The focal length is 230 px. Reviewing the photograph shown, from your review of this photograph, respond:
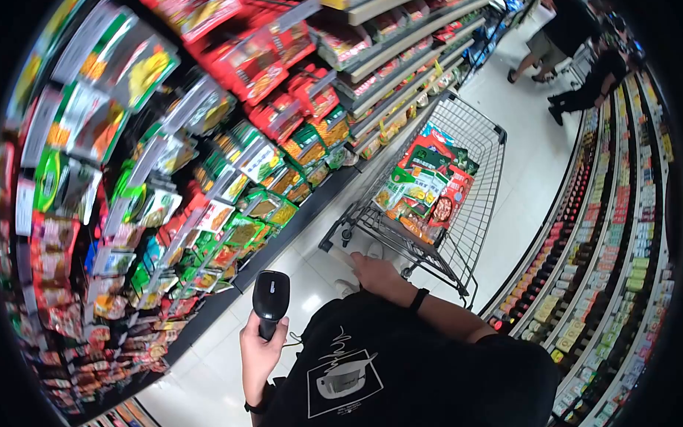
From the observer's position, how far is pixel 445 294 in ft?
4.740

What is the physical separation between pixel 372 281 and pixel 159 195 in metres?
0.565

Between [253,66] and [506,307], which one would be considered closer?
[253,66]

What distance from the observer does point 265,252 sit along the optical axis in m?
1.488

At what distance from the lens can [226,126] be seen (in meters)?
0.740

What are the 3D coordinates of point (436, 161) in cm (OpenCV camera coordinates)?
(43.3, -23.9, 95.6)

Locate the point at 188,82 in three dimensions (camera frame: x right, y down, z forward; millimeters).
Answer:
(-286, -246, 300)

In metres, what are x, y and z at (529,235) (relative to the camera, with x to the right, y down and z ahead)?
(1.633, 0.190, 1.454)

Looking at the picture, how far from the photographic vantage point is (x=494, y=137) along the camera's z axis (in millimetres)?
872

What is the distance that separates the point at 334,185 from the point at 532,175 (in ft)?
5.909

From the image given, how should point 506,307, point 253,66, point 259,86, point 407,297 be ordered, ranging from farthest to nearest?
point 506,307 → point 407,297 → point 259,86 → point 253,66

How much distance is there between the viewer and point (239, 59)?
0.326 meters

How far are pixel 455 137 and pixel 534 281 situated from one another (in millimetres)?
1248

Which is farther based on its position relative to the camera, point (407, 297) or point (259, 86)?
point (407, 297)

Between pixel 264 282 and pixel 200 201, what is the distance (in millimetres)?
351

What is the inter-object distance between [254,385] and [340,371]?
7.10 inches

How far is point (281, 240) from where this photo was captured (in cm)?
148.3

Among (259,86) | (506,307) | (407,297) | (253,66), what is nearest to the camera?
(253,66)

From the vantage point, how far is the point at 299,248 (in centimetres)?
158.7

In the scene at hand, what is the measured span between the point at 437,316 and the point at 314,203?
118.1cm

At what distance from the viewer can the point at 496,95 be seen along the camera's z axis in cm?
161.1

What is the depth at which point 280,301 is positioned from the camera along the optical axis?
14.07 inches
